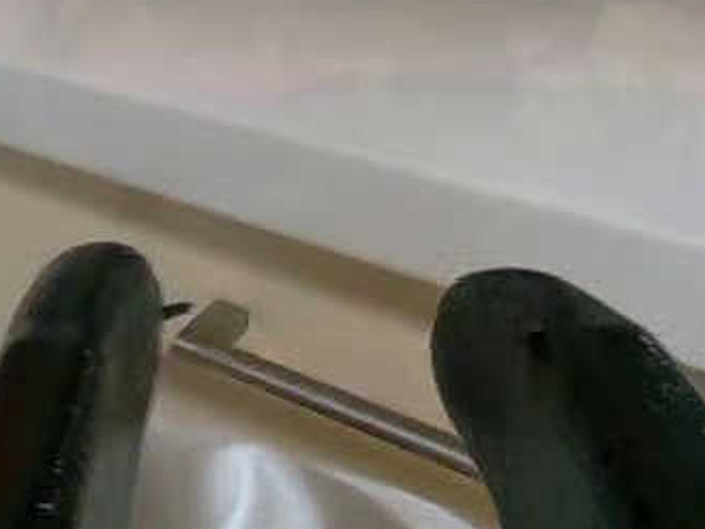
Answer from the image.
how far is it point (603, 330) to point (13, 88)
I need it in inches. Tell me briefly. Point (603, 330) and point (13, 88) are 10.8 inches apart.
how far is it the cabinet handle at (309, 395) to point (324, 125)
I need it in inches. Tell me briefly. The cabinet handle at (309, 395) and point (324, 125) are 3.5 inches apart.
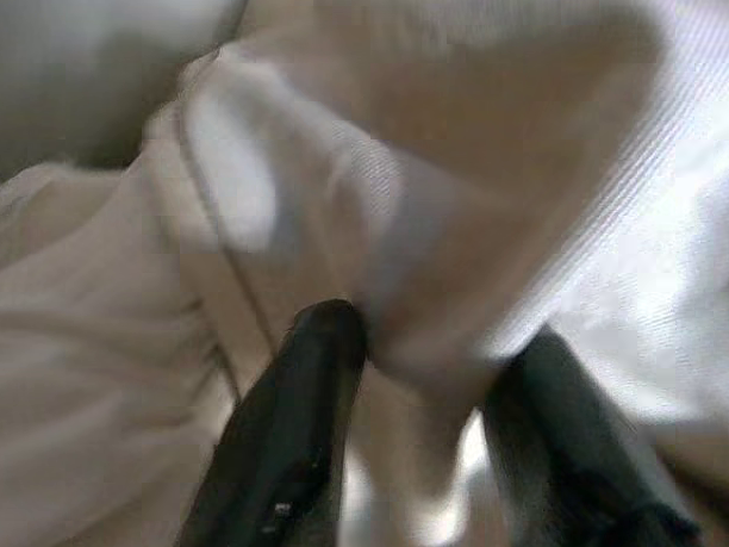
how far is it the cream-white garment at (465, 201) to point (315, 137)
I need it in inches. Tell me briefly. The cream-white garment at (465, 201) and point (315, 137) are 1.7 inches apart.
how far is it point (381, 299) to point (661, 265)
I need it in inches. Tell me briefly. Point (381, 299) and point (661, 265) are 2.2 inches apart.
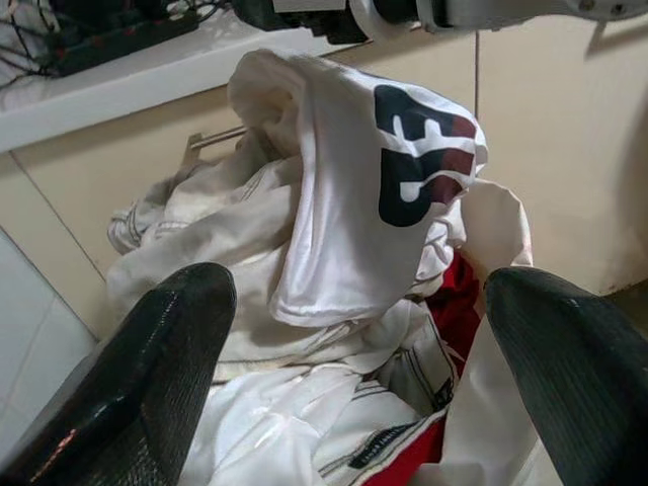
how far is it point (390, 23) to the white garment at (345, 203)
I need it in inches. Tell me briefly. Point (390, 23) and the white garment at (345, 203) are 4.7 inches apart.
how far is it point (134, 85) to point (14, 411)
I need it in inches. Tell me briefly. Point (134, 85) and point (14, 411) are 13.4 inches apart.
